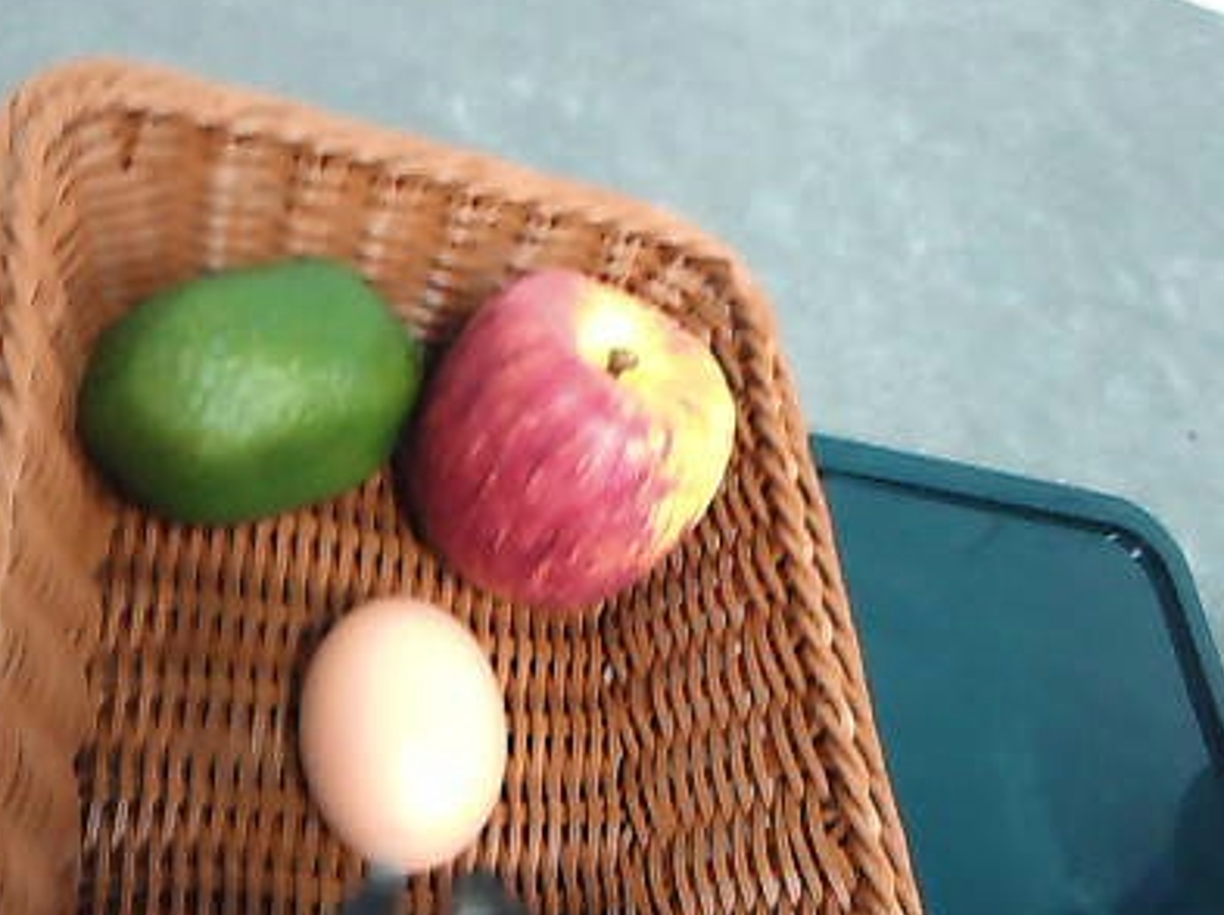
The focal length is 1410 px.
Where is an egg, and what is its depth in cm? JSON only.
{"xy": [406, 704], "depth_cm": 28.4}
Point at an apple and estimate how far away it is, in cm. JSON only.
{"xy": [571, 446], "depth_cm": 29.8}
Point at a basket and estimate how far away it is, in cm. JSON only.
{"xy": [113, 857], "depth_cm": 28.3}
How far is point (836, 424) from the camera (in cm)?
45.0
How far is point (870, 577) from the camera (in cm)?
41.7
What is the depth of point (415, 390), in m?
0.321
